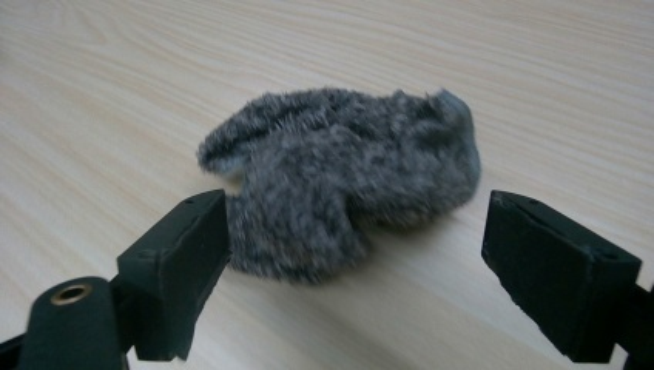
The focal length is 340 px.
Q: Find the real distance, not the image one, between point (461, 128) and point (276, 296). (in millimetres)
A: 120 millimetres
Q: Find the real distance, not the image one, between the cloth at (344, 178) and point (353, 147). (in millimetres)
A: 18 millimetres
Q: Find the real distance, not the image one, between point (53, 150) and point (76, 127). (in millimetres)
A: 21 millimetres
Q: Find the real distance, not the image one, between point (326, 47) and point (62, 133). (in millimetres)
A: 197 millimetres
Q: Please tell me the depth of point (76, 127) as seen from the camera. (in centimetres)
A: 23.1 centimetres
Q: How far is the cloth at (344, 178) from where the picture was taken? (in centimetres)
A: 14.9 centimetres
